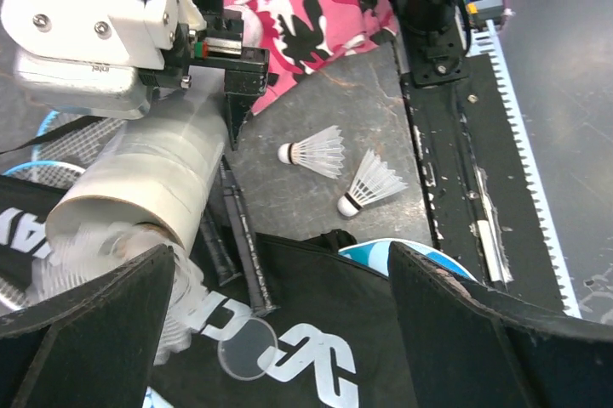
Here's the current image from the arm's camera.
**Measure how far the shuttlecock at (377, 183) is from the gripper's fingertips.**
28.7 centimeters

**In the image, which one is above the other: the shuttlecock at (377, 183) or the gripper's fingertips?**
the shuttlecock at (377, 183)

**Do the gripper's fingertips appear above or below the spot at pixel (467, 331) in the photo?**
above

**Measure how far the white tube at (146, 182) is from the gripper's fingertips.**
7.1 centimeters

